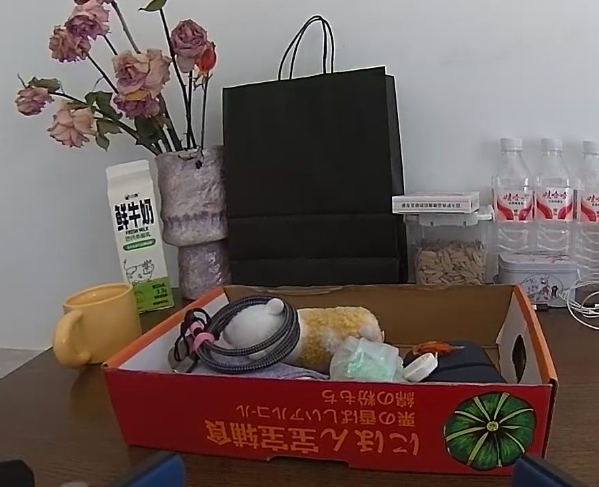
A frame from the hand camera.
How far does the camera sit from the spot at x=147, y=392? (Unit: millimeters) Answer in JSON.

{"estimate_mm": 353}

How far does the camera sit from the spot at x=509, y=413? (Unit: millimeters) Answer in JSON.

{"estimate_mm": 276}

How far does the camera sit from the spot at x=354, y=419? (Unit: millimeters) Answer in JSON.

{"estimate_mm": 307}

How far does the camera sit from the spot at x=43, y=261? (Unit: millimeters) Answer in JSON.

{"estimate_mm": 1045}

